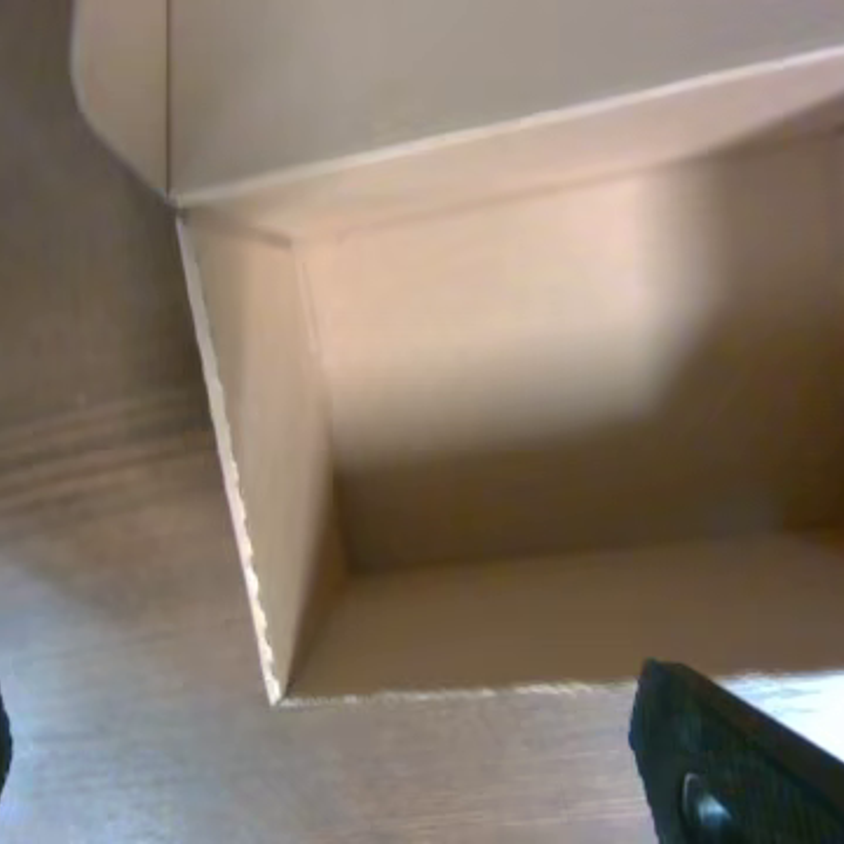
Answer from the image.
Which side of the fingers is the box at pixel (638, 303) on, and how far over?
A: 4.3 inches right B: 4.3 inches left
A
How much further along its pointing direction must the tool tip go to reach the level of the box at pixel (638, 303)?
A: 7.5 inches B: 3.7 inches C: 29.9 inches D: 14.9 inches
A
